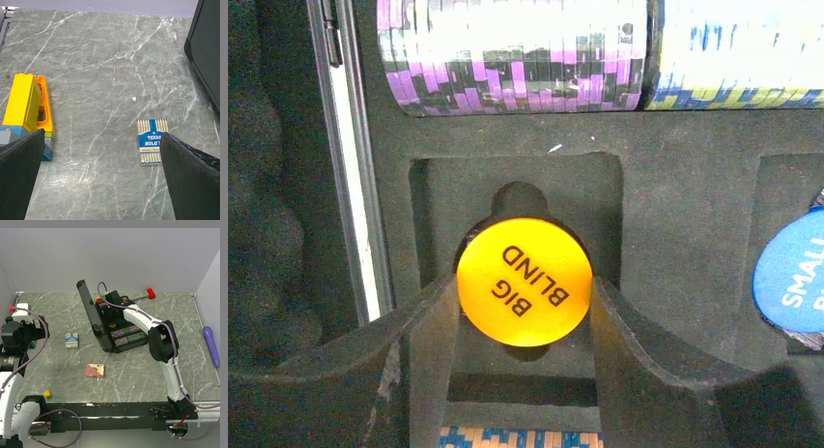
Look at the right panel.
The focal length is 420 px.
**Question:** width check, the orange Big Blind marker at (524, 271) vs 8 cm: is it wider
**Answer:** no

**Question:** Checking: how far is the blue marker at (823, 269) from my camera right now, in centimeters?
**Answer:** approximately 15 cm

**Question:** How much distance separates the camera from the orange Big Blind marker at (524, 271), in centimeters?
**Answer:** approximately 14 cm

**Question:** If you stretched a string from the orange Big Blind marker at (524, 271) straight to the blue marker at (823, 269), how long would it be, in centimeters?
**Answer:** approximately 11 cm

